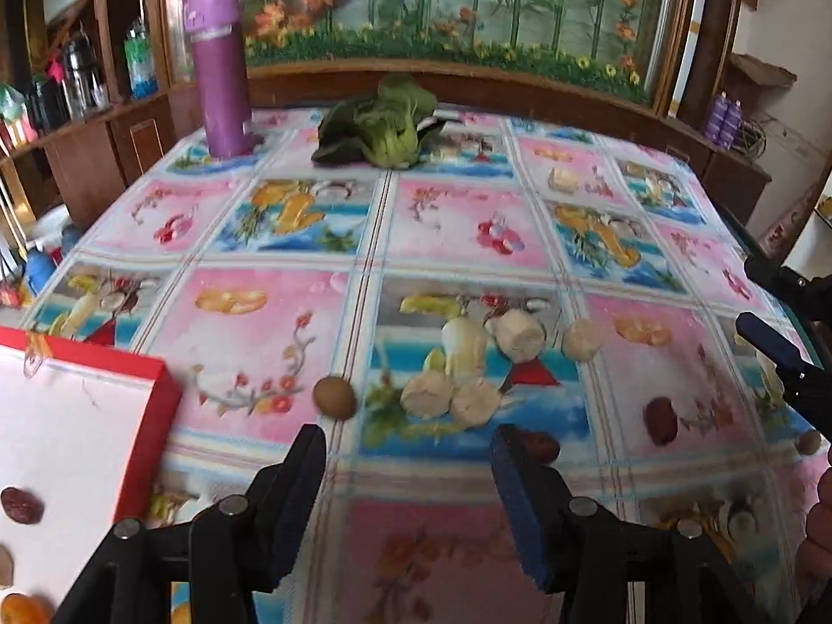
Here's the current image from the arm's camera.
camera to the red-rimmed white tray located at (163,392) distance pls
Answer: around 165 millimeters
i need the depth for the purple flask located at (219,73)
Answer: around 317 millimeters
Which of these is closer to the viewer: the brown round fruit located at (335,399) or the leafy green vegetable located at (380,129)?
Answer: the brown round fruit
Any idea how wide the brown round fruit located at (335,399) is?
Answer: around 21 millimeters
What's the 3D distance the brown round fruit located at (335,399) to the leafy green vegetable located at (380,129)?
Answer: around 277 millimeters
